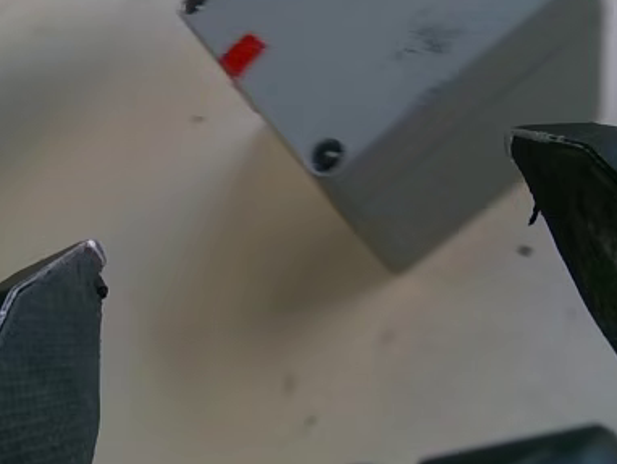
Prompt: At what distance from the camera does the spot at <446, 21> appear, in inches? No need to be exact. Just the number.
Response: 5

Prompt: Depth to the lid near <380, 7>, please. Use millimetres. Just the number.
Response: 143

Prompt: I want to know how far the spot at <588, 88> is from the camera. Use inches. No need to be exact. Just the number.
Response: 6

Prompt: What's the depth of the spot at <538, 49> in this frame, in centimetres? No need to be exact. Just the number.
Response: 14

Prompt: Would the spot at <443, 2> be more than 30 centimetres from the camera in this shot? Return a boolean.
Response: False

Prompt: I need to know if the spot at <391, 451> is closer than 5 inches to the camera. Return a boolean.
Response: False

